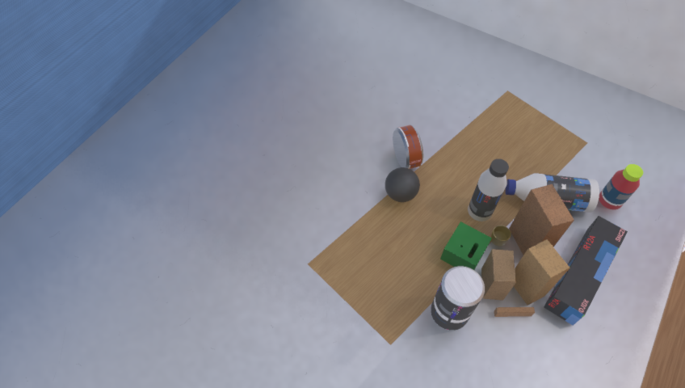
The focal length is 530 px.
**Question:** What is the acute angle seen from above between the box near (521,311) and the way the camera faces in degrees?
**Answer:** about 89 degrees

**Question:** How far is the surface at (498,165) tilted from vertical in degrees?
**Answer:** about 90 degrees

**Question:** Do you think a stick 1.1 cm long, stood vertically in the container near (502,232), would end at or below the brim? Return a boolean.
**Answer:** true

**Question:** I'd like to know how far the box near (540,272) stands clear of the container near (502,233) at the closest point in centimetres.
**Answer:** about 5.6 cm

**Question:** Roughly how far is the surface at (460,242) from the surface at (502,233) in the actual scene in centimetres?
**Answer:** about 10.6 cm

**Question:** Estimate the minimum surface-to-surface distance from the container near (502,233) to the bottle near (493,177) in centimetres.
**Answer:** about 2.7 cm

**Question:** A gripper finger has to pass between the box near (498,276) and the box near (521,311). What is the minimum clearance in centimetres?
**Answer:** about 1.9 cm

